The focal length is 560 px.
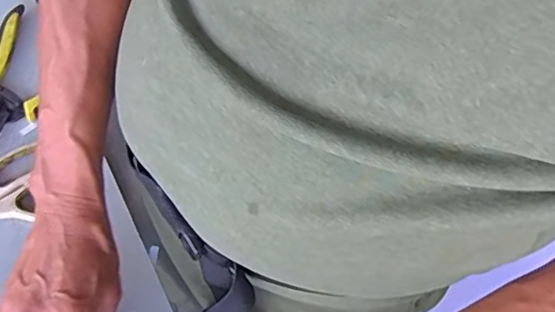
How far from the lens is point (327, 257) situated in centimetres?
30.2

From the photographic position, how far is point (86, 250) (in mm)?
368

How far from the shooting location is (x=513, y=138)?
0.721ft

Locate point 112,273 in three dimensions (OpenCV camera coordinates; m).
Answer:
(-0.116, 0.083, 0.383)

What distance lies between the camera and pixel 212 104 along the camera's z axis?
0.28 metres

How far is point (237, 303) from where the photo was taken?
0.35 m

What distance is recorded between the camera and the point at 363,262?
0.31 metres

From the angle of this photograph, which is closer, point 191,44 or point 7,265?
point 191,44

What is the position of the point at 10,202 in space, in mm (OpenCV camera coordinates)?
(-228, 40, 449)

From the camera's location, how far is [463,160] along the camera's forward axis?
25.2 centimetres

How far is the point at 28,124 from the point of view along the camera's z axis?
0.50 meters

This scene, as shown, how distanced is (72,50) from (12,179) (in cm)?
16.3

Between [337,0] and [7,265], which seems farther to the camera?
[7,265]

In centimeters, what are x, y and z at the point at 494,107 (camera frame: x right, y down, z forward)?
(7.7, -1.8, 22.2)

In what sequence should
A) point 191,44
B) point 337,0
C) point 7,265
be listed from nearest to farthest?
point 337,0
point 191,44
point 7,265

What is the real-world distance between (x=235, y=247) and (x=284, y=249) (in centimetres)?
2.9

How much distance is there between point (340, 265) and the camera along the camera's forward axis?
30.8 centimetres

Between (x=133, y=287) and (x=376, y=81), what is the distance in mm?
287

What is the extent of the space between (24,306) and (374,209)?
0.23 meters

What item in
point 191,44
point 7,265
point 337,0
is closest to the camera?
point 337,0

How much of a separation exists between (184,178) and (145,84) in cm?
5.7

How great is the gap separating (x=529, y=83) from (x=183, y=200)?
179 mm
